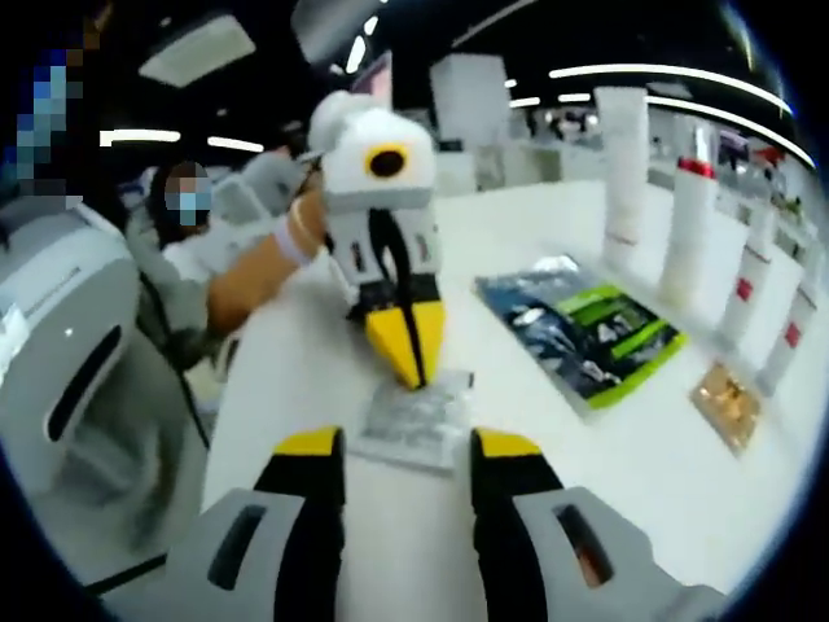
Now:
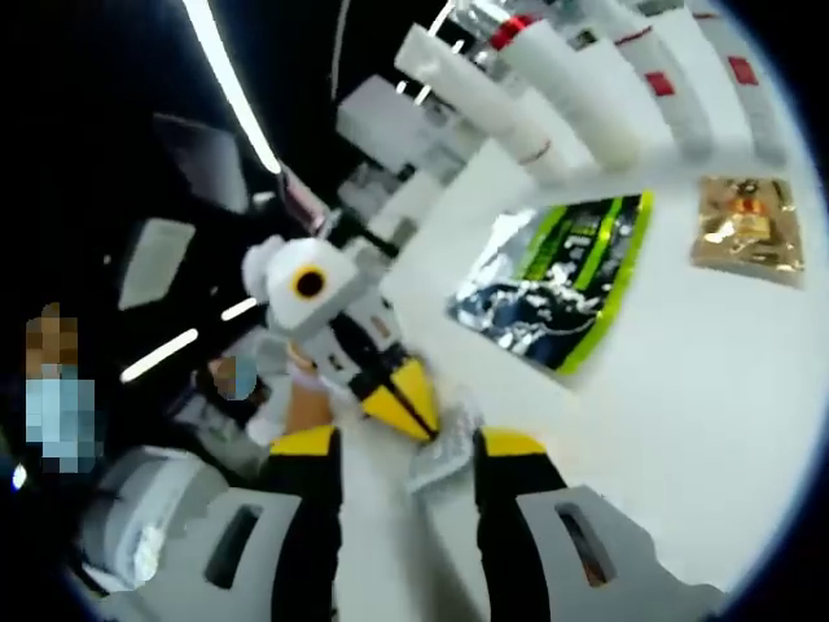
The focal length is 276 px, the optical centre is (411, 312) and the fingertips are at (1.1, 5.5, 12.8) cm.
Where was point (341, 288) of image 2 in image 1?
[411, 188]
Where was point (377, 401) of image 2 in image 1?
[386, 319]
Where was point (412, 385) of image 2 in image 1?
[430, 324]
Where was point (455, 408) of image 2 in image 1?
[450, 374]
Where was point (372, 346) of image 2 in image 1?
[405, 261]
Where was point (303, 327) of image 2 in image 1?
[346, 198]
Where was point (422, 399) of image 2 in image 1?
[432, 344]
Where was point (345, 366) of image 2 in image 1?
[366, 262]
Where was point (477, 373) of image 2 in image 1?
[493, 358]
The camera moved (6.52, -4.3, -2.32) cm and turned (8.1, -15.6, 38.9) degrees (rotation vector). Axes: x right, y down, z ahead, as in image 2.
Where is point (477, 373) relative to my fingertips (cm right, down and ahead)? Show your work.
Same point in image 1: (493, 358)
Lens distortion: small
With the camera's turn undone = (493, 358) rotated by (-8.1, 15.6, -38.9) degrees = (609, 306)
Disparity in x = 609 - 477 = 132 px
Pixels from centre = 609 - 411 = 198 px
Depth = (focal length · move right - pixels from centre · move ahead) / disparity = (276 · 6.52 - 198 · (-2.32)) / 132 = (1799.52 - (-459.36)) / 132 = 2258.88 / 132 = 17.1 cm
Right of the camera ≈ 4.3 cm
Down from the camera ≈ 4.0 cm
From the fingertips = (right, down, depth) - fingertips = (4.3, 4.0, 17.1) - (1.1, 5.5, 12.8) = (3.2, -1.5, 4.3) cm
Is that point where the fingertips would close? no
